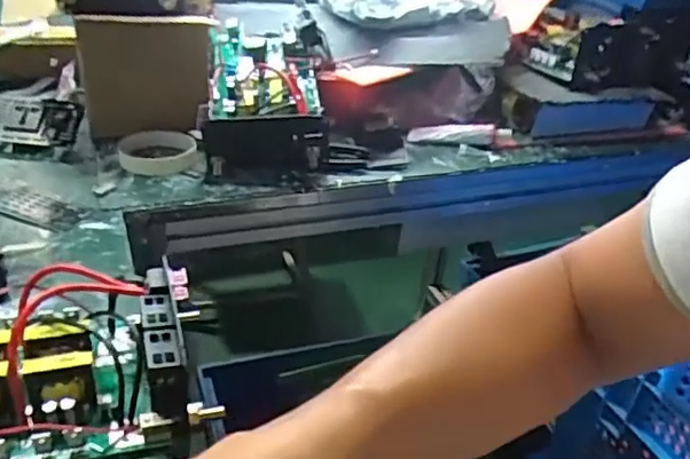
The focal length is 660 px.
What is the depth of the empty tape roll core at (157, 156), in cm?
72.3
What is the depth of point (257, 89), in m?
0.731
